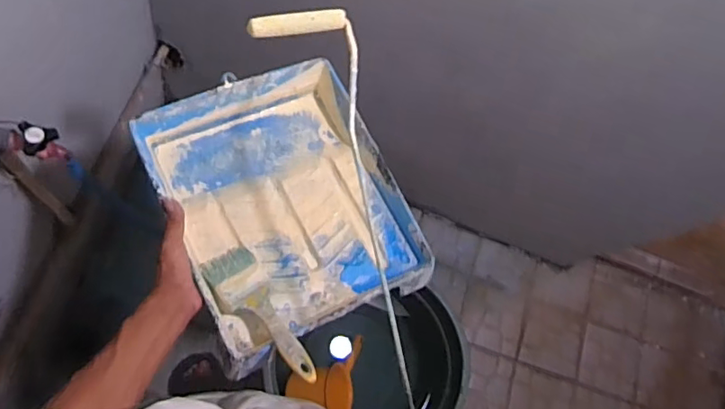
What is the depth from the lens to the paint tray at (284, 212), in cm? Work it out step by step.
Opposite edges: (229, 82), (326, 323)
Physical size across the line of sight ≈ 35.3 cm
Size in the image = √((326 - 229)² + (323 - 82)²) = 260 px
Focal length ≈ 560 px
Distance = focal length × physical size / size in the image = 560 × 35.3 / 260 = 76.0 cm
